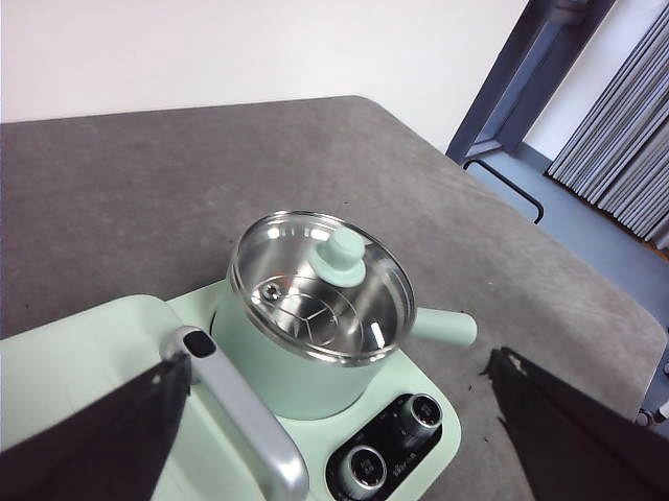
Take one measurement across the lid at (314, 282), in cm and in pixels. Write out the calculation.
Real size ≈ 15.3 cm
Edges: (245, 232), (398, 342)
Size in the image = sqrt((398 - 245)^2 + (342 - 232)^2) = 188 px
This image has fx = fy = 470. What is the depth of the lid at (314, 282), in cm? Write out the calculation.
Depth = focal length * real size / size in the image = 470 * 15.3 / 188 = 38.2 cm
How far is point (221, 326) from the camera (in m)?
0.38
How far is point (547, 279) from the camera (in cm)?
79.9
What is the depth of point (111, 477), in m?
0.09
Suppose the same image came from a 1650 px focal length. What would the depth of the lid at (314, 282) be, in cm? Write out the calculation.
Depth = focal length * real size / size in the image = 1650 * 15.3 / 188 = 134.3 cm
